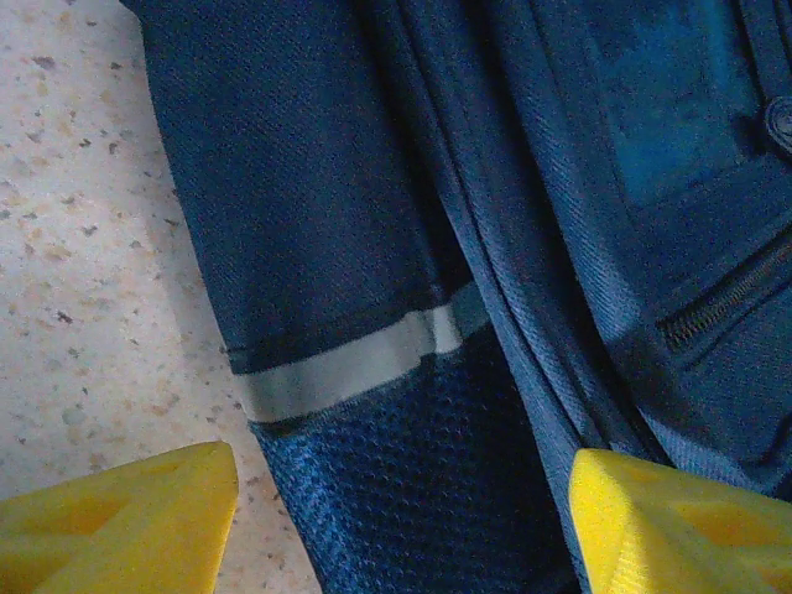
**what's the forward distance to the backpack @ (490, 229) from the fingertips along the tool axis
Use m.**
0.024 metres.

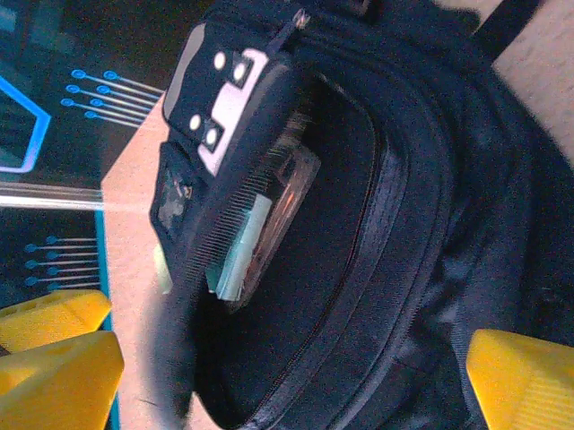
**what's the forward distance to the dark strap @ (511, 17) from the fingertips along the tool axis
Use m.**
0.181 metres.

